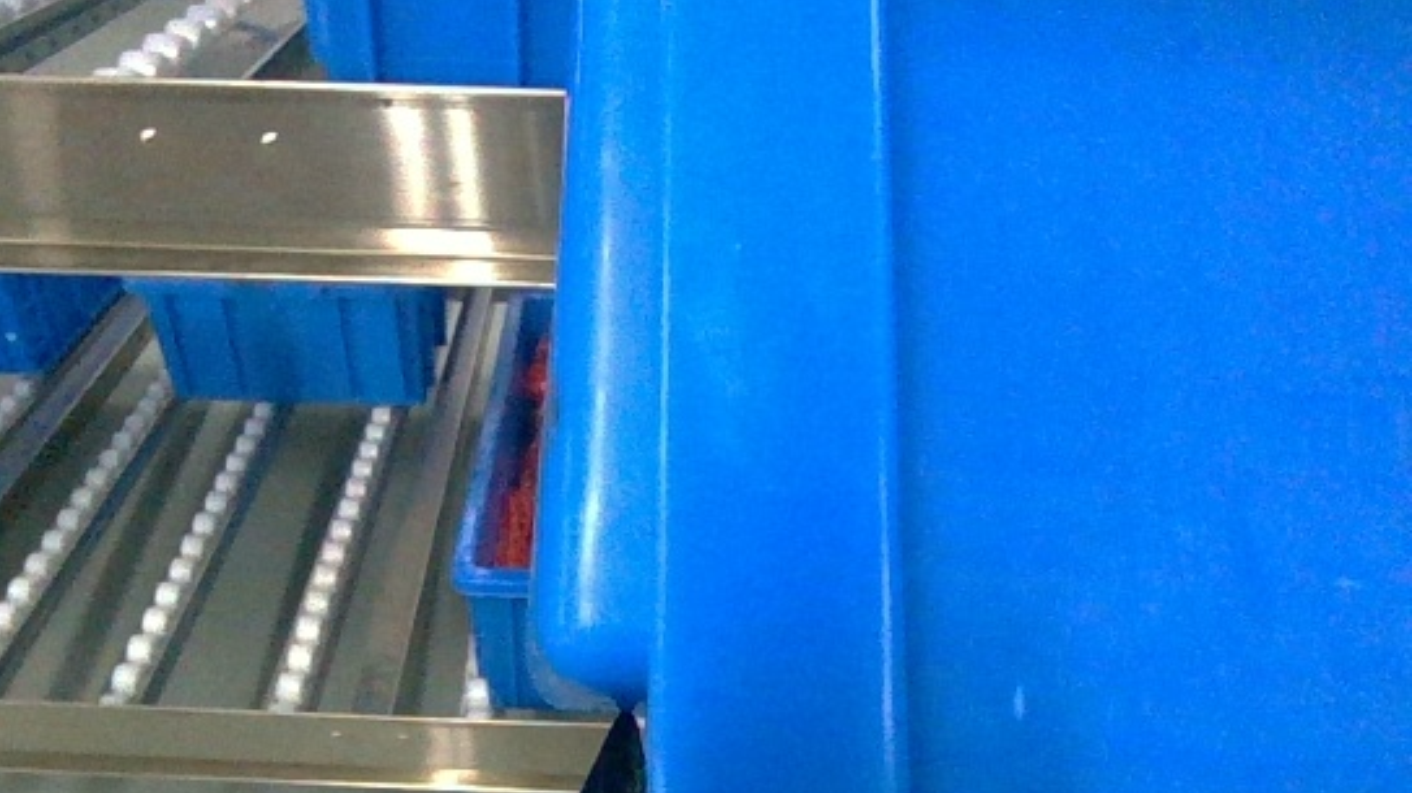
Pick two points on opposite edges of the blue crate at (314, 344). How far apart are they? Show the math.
Physical span ~ 31.9 cm
Endpoints: (160, 338), (433, 349)
Span in pixels = sqrt((433 - 160)**2 + (349 - 338)**2) = 273 px
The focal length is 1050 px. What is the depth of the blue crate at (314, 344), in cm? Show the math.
Distance from the camera = focal length * physical span / span in pixels = 1050 * 31.9 / 273 = 122.7 cm
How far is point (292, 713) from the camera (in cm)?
90.5
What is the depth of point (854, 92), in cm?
7.0
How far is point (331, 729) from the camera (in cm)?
90.8
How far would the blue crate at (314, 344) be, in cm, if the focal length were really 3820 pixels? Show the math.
Distance from the camera = focal length * physical span / span in pixels = 3820 * 31.9 / 273 = 446.4 cm
